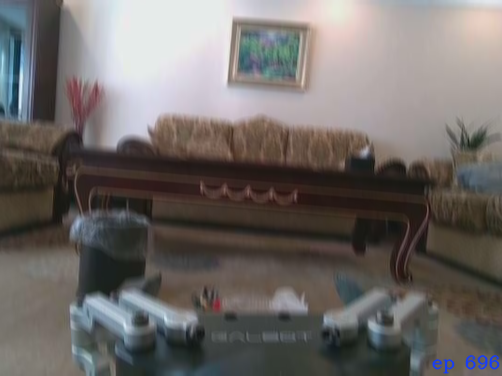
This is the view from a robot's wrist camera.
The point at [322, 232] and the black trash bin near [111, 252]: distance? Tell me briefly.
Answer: Straight line: 206 cm.
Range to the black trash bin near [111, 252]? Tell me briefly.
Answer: 112 cm from the camera.
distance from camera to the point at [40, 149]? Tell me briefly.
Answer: Approximately 224 cm.
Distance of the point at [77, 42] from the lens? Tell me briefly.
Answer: The depth is 380 cm.
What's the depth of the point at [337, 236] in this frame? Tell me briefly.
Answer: The camera is 296 cm from the point at [337, 236].
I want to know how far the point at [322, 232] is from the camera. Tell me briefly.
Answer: Approximately 292 cm.
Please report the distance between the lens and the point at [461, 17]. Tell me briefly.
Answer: It's roughly 381 cm from the lens.
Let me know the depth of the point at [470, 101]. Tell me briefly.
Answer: 384 cm from the camera.
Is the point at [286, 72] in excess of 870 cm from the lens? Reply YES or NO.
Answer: NO
